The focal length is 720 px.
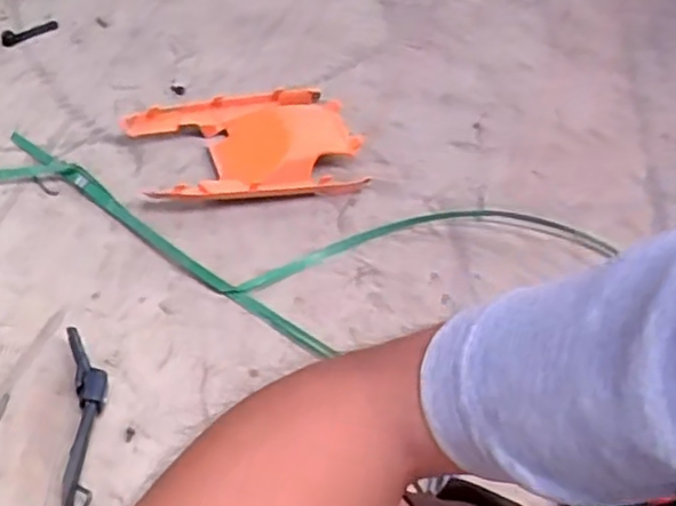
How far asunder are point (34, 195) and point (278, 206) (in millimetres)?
391

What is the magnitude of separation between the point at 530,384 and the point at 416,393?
0.151 feet

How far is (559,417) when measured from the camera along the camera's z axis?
280 mm

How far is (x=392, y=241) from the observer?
1148 mm

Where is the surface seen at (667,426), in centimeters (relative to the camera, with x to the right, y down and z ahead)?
(10.5, 5.8, 26.6)

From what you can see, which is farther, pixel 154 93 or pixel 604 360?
pixel 154 93

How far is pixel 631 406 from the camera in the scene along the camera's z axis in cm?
26.6

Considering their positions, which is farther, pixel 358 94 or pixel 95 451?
pixel 358 94

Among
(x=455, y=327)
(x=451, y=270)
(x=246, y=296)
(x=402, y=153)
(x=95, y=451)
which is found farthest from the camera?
(x=402, y=153)

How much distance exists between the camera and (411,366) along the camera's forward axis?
0.319 meters

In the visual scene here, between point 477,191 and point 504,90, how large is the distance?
35.1cm

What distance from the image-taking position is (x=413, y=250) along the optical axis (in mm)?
1147

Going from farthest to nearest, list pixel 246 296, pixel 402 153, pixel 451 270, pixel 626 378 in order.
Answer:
1. pixel 402 153
2. pixel 451 270
3. pixel 246 296
4. pixel 626 378

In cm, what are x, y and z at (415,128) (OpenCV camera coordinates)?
(12.7, -22.1, 138.9)

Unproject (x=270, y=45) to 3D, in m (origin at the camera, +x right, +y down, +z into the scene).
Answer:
(-0.146, -0.425, 1.523)

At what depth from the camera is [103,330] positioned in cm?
93.4

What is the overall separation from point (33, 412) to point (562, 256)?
0.796 m

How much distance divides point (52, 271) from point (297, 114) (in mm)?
537

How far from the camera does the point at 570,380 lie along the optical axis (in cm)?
27.9

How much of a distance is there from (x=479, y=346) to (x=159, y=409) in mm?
654

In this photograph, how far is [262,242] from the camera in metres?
1.112

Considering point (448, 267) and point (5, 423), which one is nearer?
point (5, 423)

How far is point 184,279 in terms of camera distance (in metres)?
1.020
